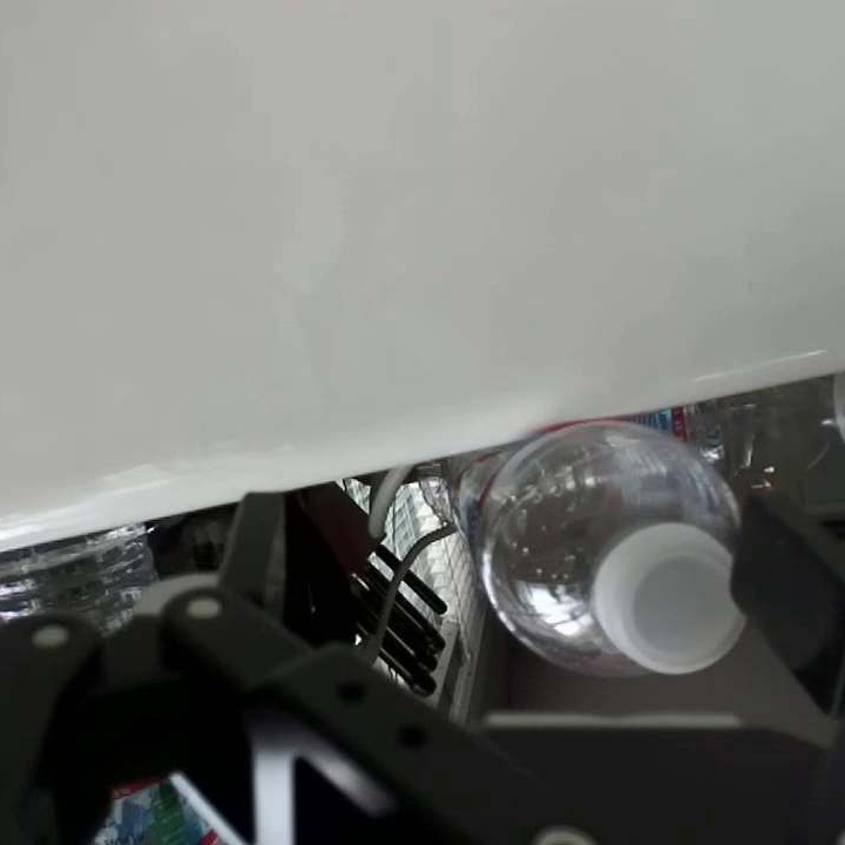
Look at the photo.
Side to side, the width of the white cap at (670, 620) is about 2.6 cm.
